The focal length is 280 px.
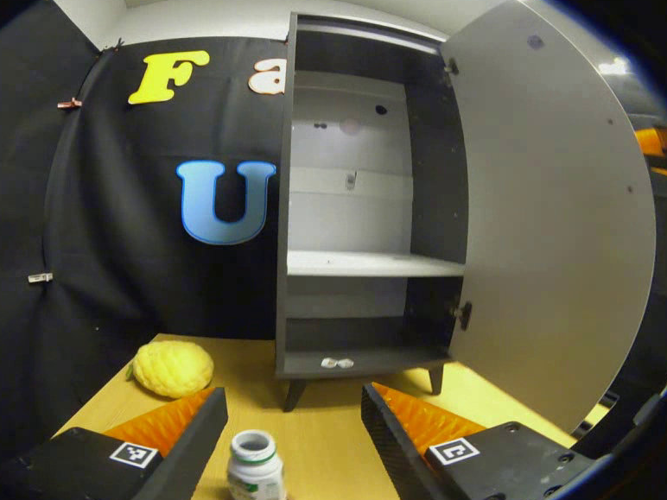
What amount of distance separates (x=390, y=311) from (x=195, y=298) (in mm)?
612

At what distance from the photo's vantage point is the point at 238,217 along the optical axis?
822 mm

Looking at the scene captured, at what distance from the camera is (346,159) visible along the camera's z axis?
712 millimetres

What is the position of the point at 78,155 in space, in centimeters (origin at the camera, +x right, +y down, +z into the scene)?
(-86.8, -39.9, 60.1)

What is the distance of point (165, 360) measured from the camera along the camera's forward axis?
1.448 ft

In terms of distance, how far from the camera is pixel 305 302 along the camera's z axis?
704 millimetres

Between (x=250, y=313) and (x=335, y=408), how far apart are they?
1.599 ft

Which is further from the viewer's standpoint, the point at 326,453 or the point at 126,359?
the point at 126,359

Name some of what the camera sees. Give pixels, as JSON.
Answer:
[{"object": "bottle", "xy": [257, 474]}]

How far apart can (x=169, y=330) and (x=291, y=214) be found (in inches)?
24.49

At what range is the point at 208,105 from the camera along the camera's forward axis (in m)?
0.762

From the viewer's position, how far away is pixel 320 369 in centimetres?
45.8

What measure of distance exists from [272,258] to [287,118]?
56.0 centimetres

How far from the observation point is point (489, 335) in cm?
40.4

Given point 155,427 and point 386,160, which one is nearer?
point 155,427

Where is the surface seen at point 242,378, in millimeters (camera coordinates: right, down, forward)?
(-209, 354, 573)

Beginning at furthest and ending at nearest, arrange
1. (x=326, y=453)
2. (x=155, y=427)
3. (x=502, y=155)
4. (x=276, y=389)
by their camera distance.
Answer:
(x=276, y=389), (x=502, y=155), (x=326, y=453), (x=155, y=427)

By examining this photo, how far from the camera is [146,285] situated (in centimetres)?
74.9
